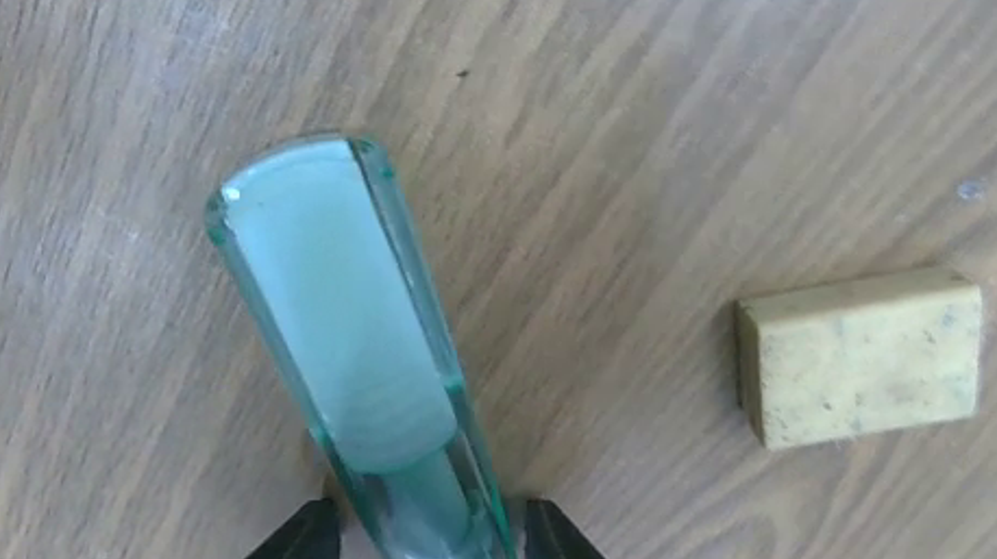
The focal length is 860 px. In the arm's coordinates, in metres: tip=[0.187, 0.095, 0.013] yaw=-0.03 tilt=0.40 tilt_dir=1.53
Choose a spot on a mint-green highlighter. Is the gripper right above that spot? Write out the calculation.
Mint-green highlighter: at (310, 227)
Going straight down, the gripper lands at: (428, 519)
Error right in the image ≈ -0.014 m
Error up in the image ≈ 0.055 m
Image right, in the arm's axes = (cos(yaw), sin(yaw)) = (cos(-0.03), sin(-0.03)) = (1.000, -0.030)
Image up, in the arm's axes = (-sin(yaw), cos(yaw)) = (0.030, 1.000)
Move = error right · image right + error up · image up = -0.014 · (1.000, -0.030) + 0.055 · (0.030, 1.000) = (-0.012, 0.055) m
Target = tip + move = (0.187, 0.095) + (-0.012, 0.055) = (0.175, 0.150) m
Length of the move = √((-0.012)² + 0.055²) = 0.056 m
Lined up (within 0.02 m)? 0.056 ≥ 0.02, so no
